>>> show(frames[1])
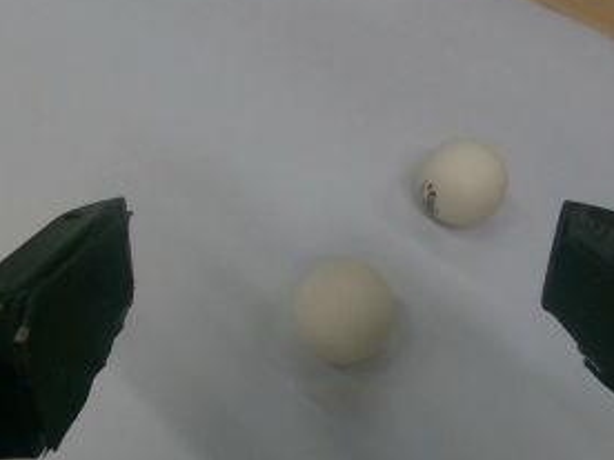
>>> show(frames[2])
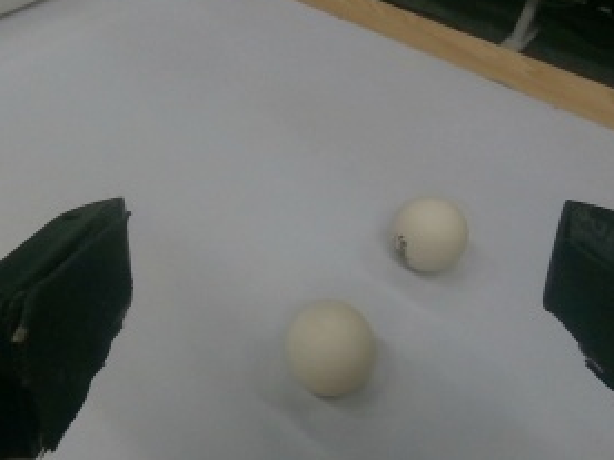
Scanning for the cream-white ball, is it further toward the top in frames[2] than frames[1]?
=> No
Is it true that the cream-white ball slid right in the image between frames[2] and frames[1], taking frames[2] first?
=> Yes
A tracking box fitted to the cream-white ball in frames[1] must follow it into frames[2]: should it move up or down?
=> Down
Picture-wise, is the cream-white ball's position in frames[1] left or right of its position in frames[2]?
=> Right
